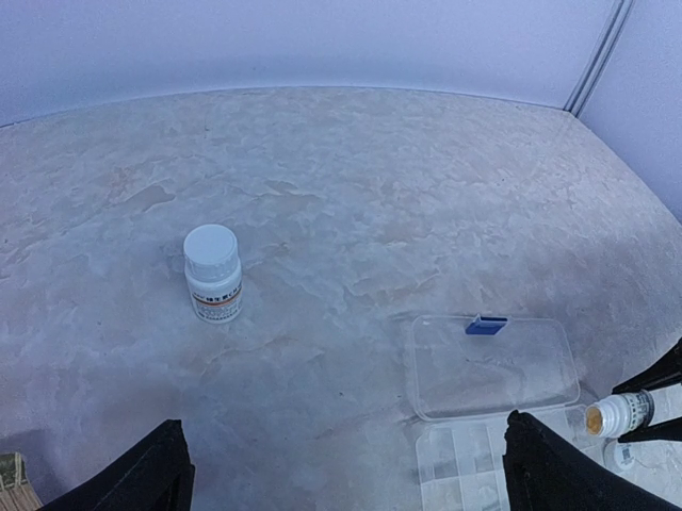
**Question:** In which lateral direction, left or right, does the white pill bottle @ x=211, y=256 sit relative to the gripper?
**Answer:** left

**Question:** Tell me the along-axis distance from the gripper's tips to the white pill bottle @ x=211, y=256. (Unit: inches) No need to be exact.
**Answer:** 4 inches

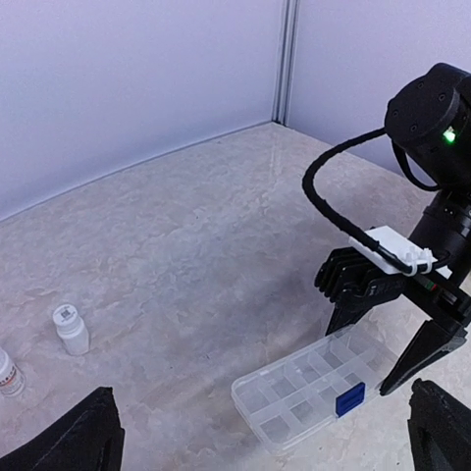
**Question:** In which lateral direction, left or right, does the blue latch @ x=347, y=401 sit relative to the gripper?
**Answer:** right

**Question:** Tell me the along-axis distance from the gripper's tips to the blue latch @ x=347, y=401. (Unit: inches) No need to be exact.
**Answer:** 3 inches

